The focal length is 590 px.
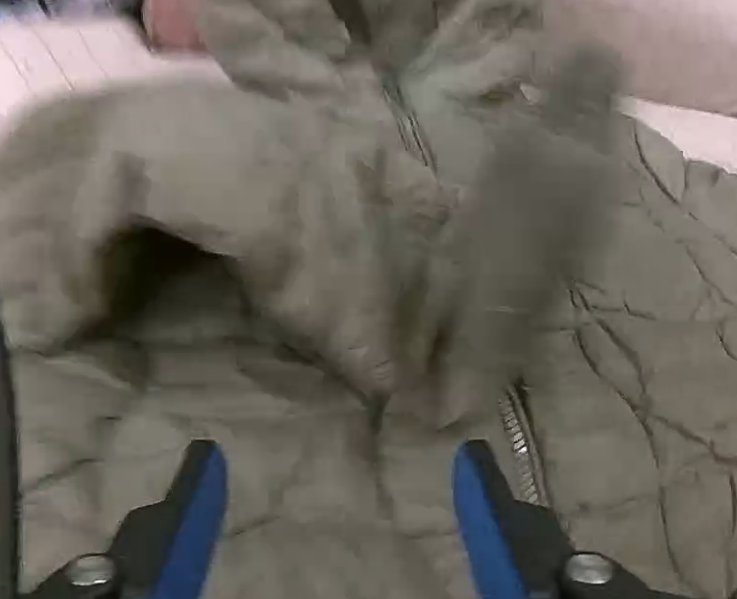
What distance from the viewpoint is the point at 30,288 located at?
205 mm

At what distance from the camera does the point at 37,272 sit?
20.7cm

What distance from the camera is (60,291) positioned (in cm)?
20.6

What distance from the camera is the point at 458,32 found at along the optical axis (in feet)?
1.35

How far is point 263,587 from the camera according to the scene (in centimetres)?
15.4

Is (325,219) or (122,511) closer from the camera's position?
(122,511)

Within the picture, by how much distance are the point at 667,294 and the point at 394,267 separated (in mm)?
143

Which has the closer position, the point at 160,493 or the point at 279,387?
the point at 160,493

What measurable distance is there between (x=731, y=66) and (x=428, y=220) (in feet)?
1.97

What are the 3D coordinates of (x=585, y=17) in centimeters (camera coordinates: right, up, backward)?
(22.6, 28.9, -53.2)

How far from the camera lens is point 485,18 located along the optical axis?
410 mm

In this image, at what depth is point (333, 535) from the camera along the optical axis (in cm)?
17.1

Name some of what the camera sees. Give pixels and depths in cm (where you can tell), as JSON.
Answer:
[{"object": "jacket", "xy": [306, 388], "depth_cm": 21.3}, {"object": "folded sleeve", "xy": [173, 196]}]

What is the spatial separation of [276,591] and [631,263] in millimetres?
214

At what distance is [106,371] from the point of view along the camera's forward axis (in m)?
0.20

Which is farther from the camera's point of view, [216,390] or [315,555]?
[216,390]

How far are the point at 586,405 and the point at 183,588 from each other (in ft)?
0.63

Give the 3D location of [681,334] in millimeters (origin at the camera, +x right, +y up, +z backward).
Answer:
(156, -17, -265)
